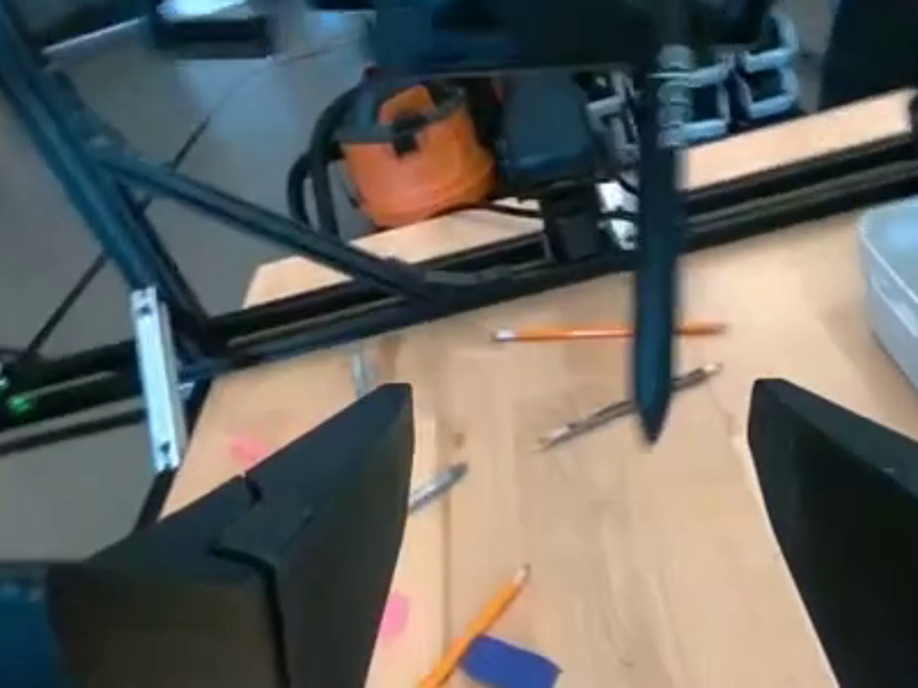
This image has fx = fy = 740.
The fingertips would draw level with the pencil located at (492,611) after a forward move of 0.23 m.
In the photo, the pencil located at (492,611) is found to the left of the gripper.
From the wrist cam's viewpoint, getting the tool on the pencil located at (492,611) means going down.
